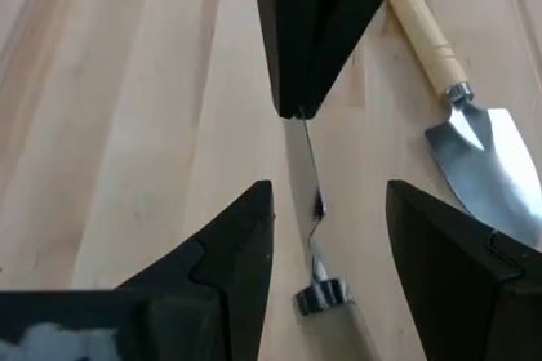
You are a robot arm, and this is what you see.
<question>Lateral offset, tool tip to the silver trowel blade at pixel <476, 145> in cm?</question>
<answer>7.9 right</answer>
<question>How far away from the fingertips is the wooden handle at pixel <434, 50> in cm? Digits only.</question>
<answer>14.6</answer>
<question>Suppose you drive the end effector forward by 5cm. Would you still come up short of the silver trowel blade at pixel <476, 145>?</question>
<answer>yes</answer>
